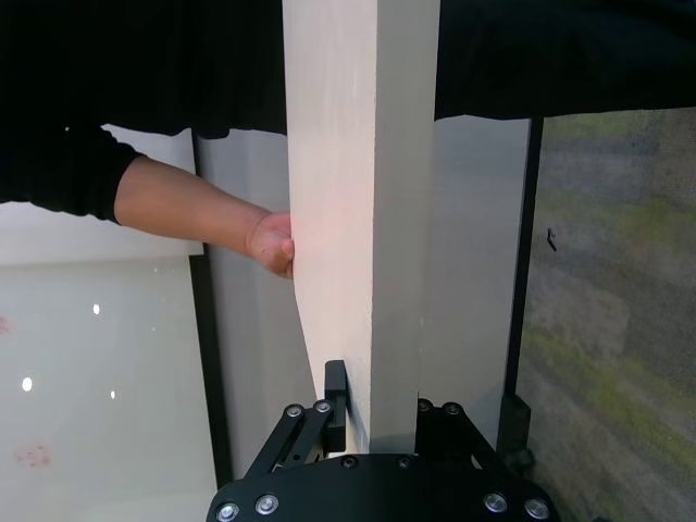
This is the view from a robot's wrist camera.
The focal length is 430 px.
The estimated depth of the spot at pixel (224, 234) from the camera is 53.3 centimetres.
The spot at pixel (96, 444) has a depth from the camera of 129.7 centimetres.
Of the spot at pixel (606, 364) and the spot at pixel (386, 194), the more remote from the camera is the spot at pixel (606, 364).
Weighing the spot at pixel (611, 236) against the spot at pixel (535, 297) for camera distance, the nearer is the spot at pixel (611, 236).
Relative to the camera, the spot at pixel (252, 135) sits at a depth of 112.8 centimetres.
